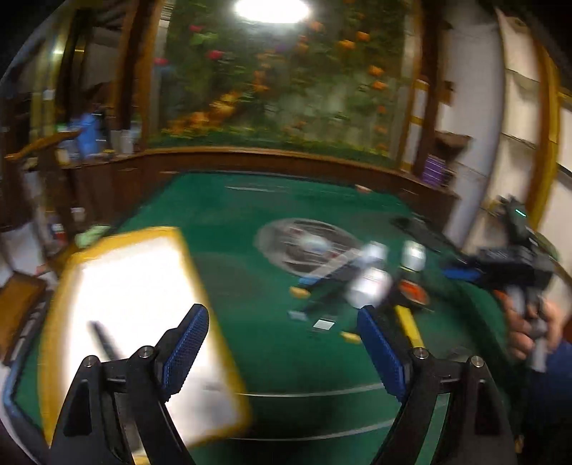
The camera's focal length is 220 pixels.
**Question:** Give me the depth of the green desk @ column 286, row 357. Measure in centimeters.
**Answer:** 20.4

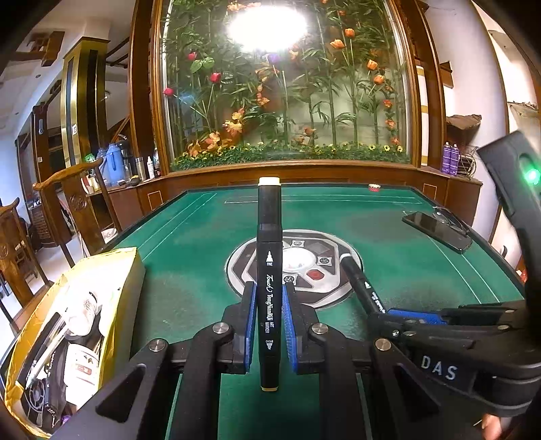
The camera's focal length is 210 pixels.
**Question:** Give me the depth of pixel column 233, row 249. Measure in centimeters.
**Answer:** 33.6

